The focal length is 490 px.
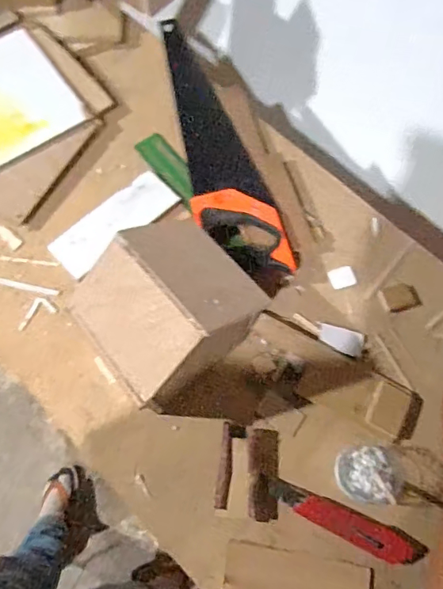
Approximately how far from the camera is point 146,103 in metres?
0.798

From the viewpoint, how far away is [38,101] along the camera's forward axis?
28.46 inches

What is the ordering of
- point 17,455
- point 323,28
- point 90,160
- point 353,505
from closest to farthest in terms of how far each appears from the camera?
point 353,505 → point 90,160 → point 323,28 → point 17,455

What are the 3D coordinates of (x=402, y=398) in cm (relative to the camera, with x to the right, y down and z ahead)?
(22.9, 13.1, 62.0)

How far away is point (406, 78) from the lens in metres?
1.027

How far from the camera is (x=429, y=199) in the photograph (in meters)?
1.061

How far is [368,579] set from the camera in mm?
563

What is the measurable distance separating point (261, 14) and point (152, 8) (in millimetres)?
367

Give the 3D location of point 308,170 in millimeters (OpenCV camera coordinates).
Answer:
(137, -195, 768)

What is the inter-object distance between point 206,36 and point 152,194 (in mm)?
645

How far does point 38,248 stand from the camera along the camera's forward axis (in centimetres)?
69.4

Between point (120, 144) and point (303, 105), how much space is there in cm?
53.9

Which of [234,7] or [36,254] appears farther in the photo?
[234,7]

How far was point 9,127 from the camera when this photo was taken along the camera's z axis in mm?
710

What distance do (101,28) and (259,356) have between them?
2.004 ft

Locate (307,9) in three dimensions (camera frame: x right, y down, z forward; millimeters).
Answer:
(184, -608, 1035)

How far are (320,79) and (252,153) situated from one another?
462 mm

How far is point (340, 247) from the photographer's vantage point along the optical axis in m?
0.720

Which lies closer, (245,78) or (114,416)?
(114,416)

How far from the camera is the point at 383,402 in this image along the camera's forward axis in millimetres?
619

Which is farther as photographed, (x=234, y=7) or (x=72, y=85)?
(x=234, y=7)

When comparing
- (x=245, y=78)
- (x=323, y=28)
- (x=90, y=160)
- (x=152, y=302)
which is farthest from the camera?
(x=245, y=78)

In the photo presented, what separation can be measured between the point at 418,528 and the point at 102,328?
0.428 m
